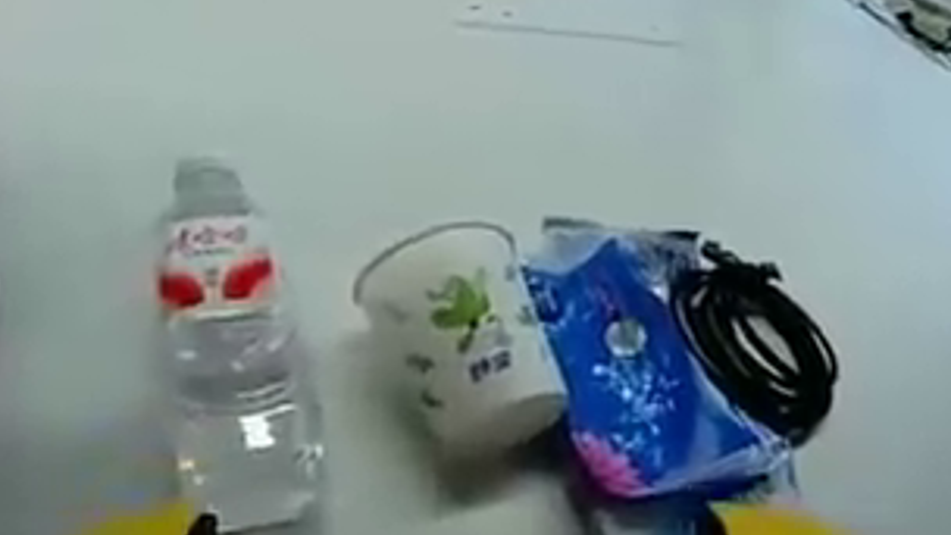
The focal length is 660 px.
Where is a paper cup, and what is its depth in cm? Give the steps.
Position in the image: (442, 295)
Edge pixels: (421, 231), (495, 448)
Size in the image = √((495 − 421)² + (448 − 231)²) = 229 px
True size ≈ 8.9 cm
Depth = focal length × true size / size in the image = 660 × 8.9 / 229 = 25.7 cm
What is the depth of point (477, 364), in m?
0.23
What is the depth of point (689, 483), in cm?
23.2
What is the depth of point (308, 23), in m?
0.52
